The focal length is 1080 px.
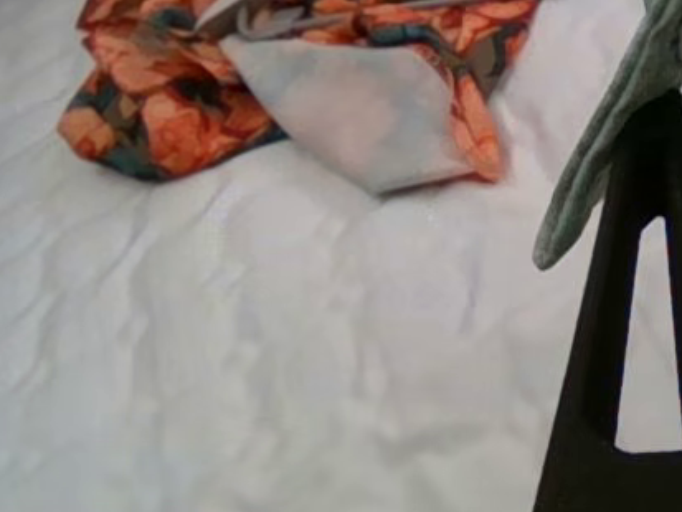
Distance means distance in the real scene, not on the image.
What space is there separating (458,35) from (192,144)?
197 millimetres

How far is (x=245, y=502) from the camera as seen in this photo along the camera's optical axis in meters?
0.546

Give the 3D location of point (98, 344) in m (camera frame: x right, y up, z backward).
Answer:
(-0.137, -0.051, -0.700)

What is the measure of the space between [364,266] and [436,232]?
45 millimetres

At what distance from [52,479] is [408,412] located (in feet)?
0.702

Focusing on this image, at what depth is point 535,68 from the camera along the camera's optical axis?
66.4 centimetres

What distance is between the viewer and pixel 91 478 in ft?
2.029

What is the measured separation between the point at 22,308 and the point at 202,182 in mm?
137

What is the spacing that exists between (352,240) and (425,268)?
0.217ft

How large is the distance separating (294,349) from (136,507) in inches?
4.21

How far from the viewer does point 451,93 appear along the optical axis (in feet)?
2.142

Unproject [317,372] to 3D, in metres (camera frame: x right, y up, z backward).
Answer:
(-0.009, -0.059, -0.579)

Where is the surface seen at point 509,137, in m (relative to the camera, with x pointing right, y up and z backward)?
(0.099, 0.070, -0.631)

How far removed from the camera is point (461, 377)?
1.711 feet

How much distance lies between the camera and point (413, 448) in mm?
509

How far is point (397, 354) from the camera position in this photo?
55.5 cm

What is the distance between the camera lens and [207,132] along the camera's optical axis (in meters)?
0.770

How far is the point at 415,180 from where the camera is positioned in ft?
2.070
